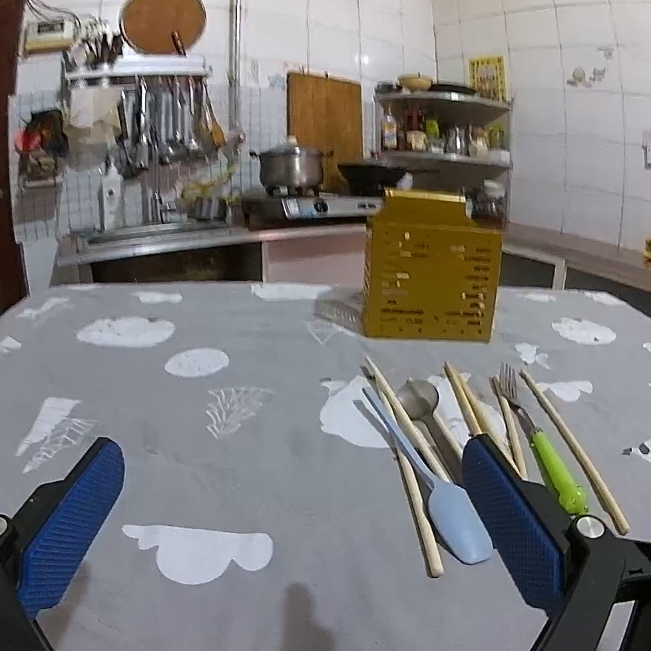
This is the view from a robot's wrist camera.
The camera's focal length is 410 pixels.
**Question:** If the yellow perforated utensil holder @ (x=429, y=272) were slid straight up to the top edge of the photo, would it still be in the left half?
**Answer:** no

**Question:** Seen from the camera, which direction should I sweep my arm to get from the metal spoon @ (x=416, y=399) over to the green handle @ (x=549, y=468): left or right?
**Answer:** right

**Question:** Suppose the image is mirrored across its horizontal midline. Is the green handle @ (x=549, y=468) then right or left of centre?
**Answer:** right

